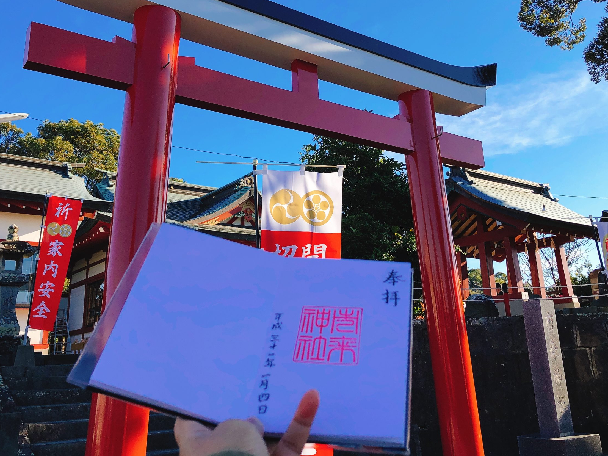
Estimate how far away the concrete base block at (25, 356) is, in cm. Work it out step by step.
Edges: (24, 344), (24, 366)
Actual span: about 28.1 cm
Span in the image = 366 - 344 = 22 px
Focal length: about 490 px
Distance = focal length * actual span / span in the image = 490 * 28.1 / 22 = 625.9 cm
